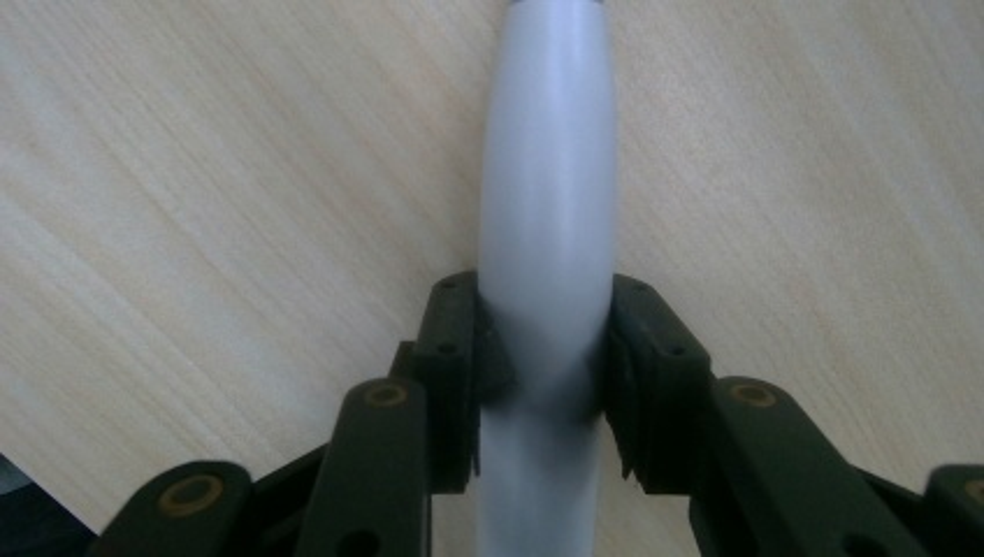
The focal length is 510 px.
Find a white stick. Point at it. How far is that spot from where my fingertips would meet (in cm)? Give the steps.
Where the fingertips would meet: at (531, 307), depth ≈ 11.2 cm
White stick: at (548, 179), depth ≈ 8.0 cm
Ahead = object depth - fingertip depth = 8.0 - 11.2 = -3.2 cm
Right of the fingertips ≈ 0.0 cm
Down from the fingertips ≈ -2.2 cm
Total distance = √(ahead² + right² + down²) = √((-3.2)² + 0.0² + (-2.2)²) = 3.9 cm
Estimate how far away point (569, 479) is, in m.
0.089
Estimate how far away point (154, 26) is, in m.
0.099
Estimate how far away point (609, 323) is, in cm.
8.9
